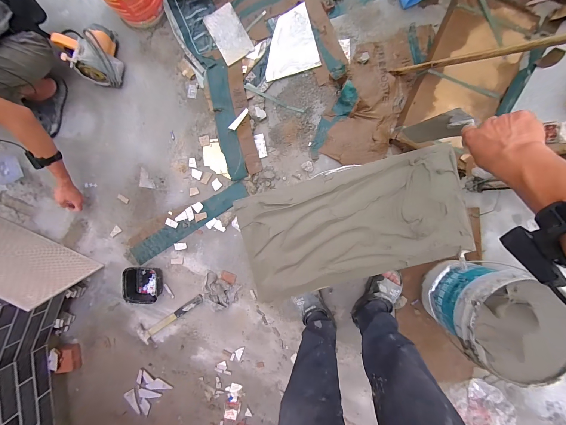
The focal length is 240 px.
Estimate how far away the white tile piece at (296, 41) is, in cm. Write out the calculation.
Edges: (279, 16), (295, 74)
True size across the view ≈ 25.5 cm
Size in pixels = √((295 − 279)² + (74 − 16)²) = 60 px
Distance from the camera = focal length × true size / size in pixels = 240 × 25.5 / 60 = 102.0 cm
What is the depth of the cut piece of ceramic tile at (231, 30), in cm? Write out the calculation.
Edges: (215, 10), (242, 58)
True size across the view ≈ 23.5 cm
Size in pixels = √((242 − 215)² + (58 − 10)²) = 55 px
Distance from the camera = focal length × true size / size in pixels = 240 × 23.5 / 55 = 102.5 cm
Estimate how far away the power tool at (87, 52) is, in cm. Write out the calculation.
Edges: (51, 41), (118, 41)
True size across the view ≈ 28.5 cm
Size in pixels = 118 − 51 = 67 px
Distance from the camera = focal length × true size / size in pixels = 240 × 28.5 / 67 = 102.1 cm
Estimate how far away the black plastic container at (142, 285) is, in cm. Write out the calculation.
Edges: (122, 285), (163, 285)
True size across the view ≈ 18.5 cm
Size in pixels = 163 − 122 = 41 px
Distance from the camera = focal length × true size / size in pixels = 240 × 18.5 / 41 = 108.3 cm
